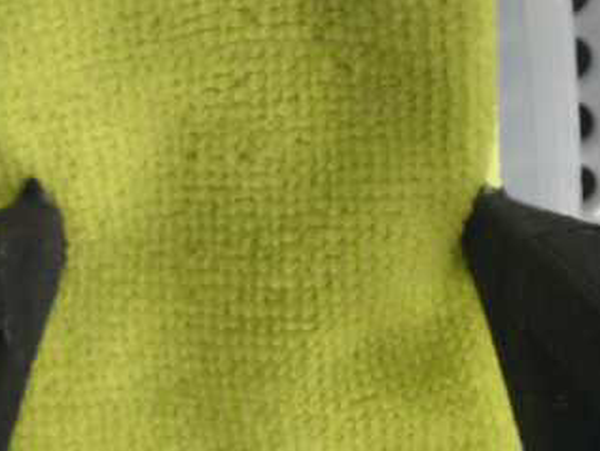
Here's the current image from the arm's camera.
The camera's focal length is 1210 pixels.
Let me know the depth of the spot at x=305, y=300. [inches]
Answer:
Approximately 6.5 inches.
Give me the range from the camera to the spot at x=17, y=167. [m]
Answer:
Roughly 0.162 metres.
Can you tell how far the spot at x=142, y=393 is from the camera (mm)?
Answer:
169 millimetres.
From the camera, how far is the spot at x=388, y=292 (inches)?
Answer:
The depth is 6.5 inches.
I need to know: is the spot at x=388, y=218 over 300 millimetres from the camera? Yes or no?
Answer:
No.
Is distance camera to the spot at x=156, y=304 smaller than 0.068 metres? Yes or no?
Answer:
No.
